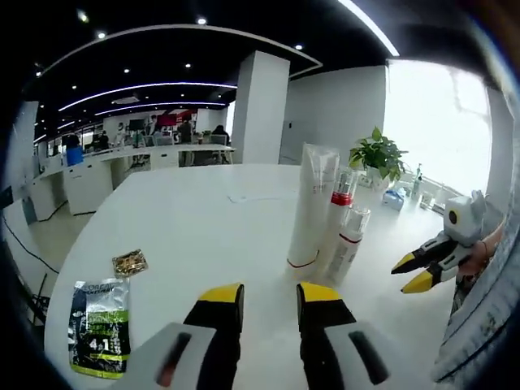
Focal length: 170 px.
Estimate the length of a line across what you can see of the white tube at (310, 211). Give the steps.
Physical span ~ 3.9 cm
Edges: (295, 210), (327, 214)
Apparent span = sqrt((327 - 295)**2 + (214 - 210)**2) = 32 px
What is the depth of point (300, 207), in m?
0.20
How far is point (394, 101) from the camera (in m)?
1.58
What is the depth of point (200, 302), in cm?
7.7
